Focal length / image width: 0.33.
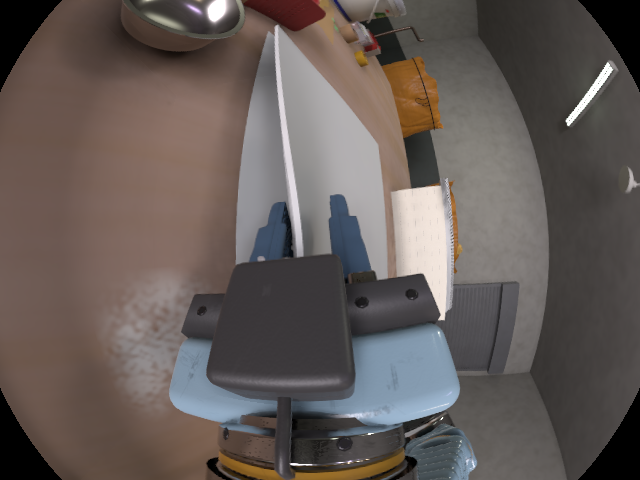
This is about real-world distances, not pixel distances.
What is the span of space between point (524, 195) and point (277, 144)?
4088mm

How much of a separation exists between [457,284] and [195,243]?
3787 mm

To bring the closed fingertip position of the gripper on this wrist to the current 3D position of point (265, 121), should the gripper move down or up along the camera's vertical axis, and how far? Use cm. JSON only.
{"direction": "up", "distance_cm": 9.3}

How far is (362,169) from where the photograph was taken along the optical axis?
363 millimetres

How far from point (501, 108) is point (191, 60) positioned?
184.46 inches

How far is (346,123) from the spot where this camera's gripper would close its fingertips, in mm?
246

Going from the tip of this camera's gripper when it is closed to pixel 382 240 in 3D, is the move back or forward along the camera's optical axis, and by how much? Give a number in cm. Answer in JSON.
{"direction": "forward", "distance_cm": 28.3}

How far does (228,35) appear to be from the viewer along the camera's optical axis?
0.090m

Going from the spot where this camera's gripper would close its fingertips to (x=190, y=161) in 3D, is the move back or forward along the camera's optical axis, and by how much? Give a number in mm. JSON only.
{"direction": "back", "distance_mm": 41}

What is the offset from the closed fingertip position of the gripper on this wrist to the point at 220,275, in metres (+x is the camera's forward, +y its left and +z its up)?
(-0.023, 0.062, -0.044)

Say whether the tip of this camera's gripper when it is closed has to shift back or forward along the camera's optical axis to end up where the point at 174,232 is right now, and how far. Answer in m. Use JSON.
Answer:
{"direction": "back", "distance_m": 0.050}

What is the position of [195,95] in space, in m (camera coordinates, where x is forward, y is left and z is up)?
(0.112, 0.091, 0.106)

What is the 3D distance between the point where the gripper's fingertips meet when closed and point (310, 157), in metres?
0.069

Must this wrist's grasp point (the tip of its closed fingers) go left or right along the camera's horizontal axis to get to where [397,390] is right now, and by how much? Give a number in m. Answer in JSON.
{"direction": "right", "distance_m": 0.027}

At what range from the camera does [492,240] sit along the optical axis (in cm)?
267.4

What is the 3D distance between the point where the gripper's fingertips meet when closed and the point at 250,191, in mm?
52

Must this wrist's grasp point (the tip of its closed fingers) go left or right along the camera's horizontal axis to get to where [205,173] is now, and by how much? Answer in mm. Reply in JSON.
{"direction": "left", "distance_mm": 71}

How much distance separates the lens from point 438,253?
1.720 ft

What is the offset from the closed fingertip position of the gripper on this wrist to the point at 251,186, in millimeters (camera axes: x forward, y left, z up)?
(5, 48, 24)

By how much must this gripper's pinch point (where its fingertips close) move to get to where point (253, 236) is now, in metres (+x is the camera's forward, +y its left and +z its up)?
(0.005, 0.045, -0.017)
